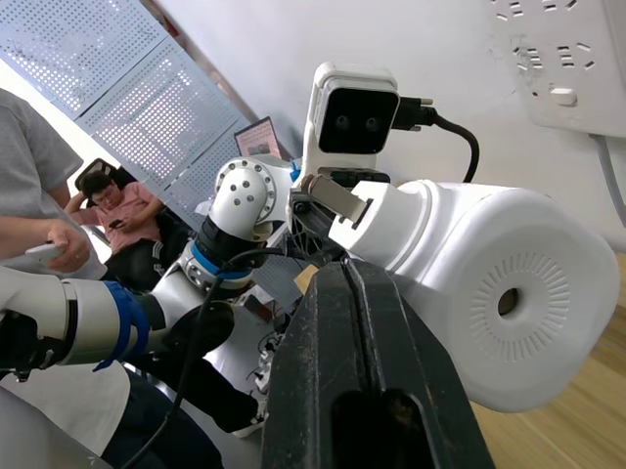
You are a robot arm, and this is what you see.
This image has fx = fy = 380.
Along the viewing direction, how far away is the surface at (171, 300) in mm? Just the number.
338
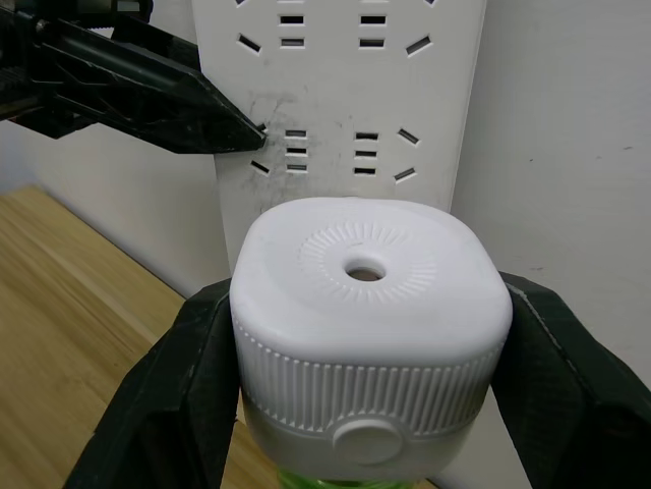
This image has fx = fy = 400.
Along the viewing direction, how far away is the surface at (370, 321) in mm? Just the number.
69
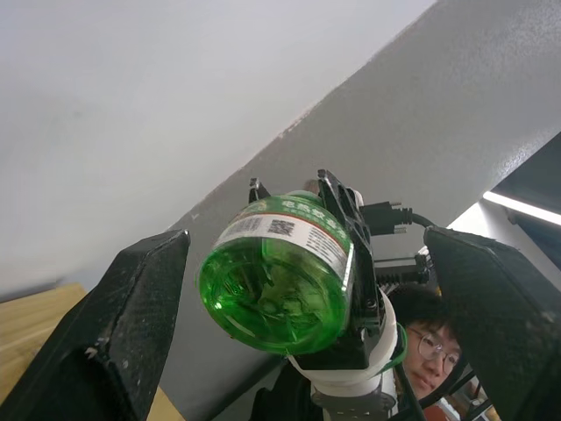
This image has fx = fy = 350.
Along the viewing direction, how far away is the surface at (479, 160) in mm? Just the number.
833
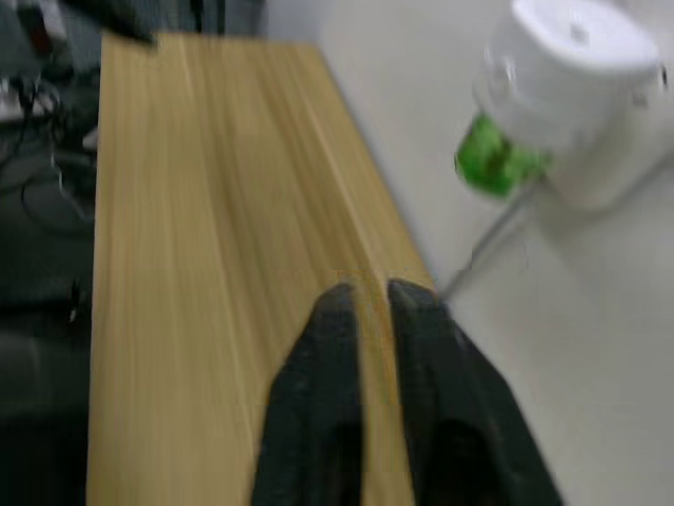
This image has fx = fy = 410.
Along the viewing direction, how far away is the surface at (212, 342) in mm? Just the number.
319
